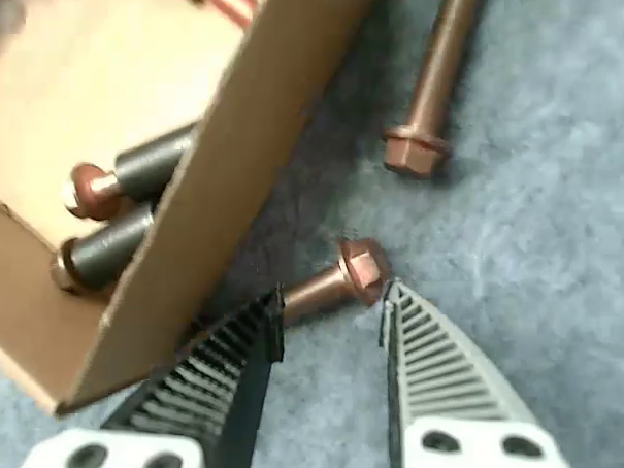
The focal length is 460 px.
### What's the depth to the copper bolt at 349,272?
[A] 1.4 inches [B] 2.7 inches [C] 10.0 inches [D] 5.2 inches
D

### What's the depth to pixel 329,62?
[A] 11.3 inches [B] 5.4 inches
B

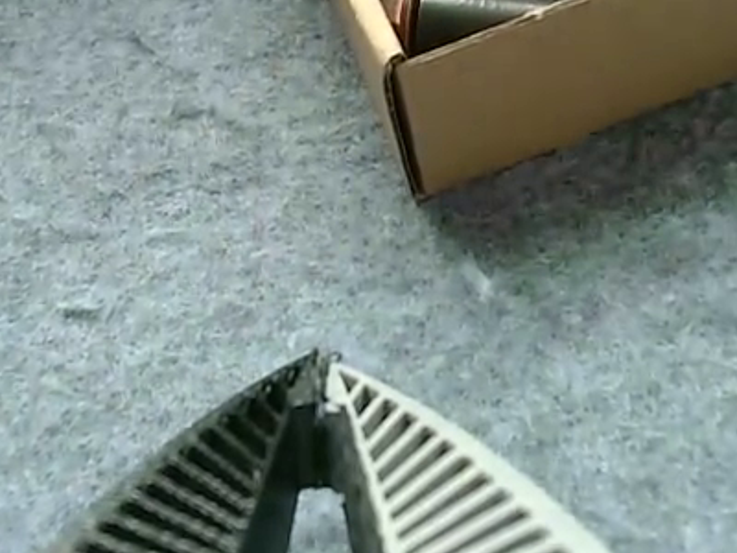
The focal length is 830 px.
### What's the depth to pixel 293,275?
[A] 5.1 inches [B] 7.4 inches
B

### What's the depth to the box wall at 645,37?
[A] 2.0 inches [B] 6.4 inches [C] 3.6 inches [D] 11.4 inches
B

